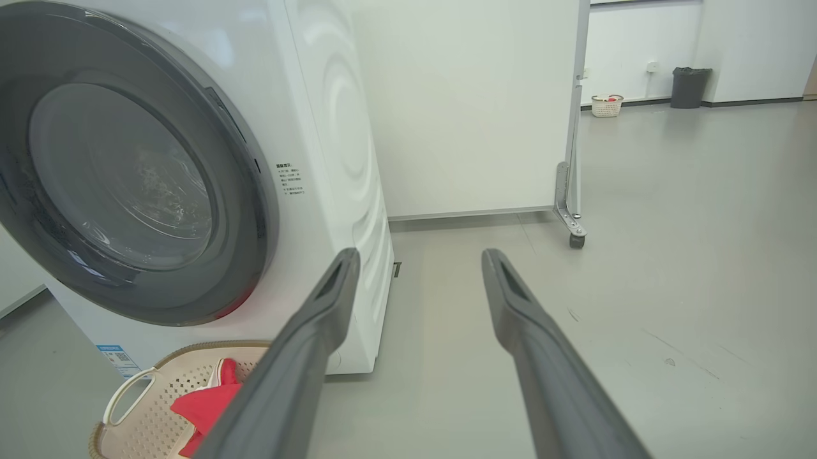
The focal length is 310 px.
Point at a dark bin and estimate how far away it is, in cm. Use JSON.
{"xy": [690, 88], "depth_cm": 270.5}
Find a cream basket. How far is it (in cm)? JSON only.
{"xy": [147, 402], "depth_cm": 54.4}
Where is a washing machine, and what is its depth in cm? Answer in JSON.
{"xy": [331, 127], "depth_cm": 51.7}
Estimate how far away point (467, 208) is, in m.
1.122
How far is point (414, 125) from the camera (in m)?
0.994
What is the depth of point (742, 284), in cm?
71.7
